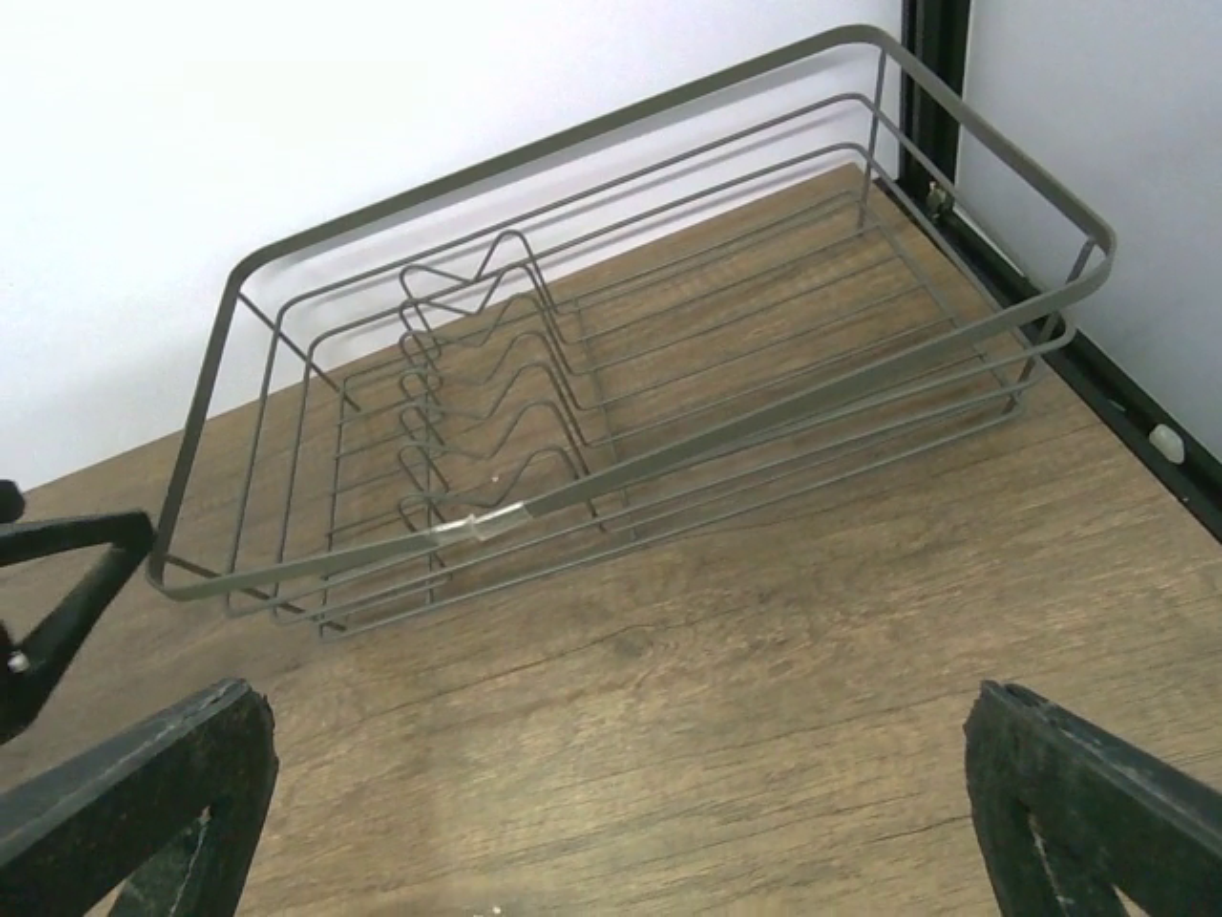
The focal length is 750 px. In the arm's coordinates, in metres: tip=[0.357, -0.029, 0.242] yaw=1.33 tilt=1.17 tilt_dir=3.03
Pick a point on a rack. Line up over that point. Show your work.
Rack: at (728, 325)
Going straight down, the gripper lands: below the picture
Error right in the picture ≈ 0.008 m
Error up in the picture ≈ 0.335 m
Picture right, in the arm's axes = (cos(yaw), sin(yaw)) = (cos(1.33), sin(1.33)) = (0.238, 0.971)
Picture up, in the arm's axes = (-sin(yaw), cos(yaw)) = (-0.971, 0.238)
Move = error right × picture right + error up × picture up = 0.008 × (0.238, 0.971) + 0.335 × (-0.971, 0.238) = (-0.323, 0.087) m
Goal = tip + move = (0.357, -0.029) + (-0.323, 0.087) = (0.034, 0.058) m
Length of the move = √((-0.323)² + 0.087²) = 0.335 m
Lined up to begin with (within 0.02 m)? 0.335 ≥ 0.02, so no
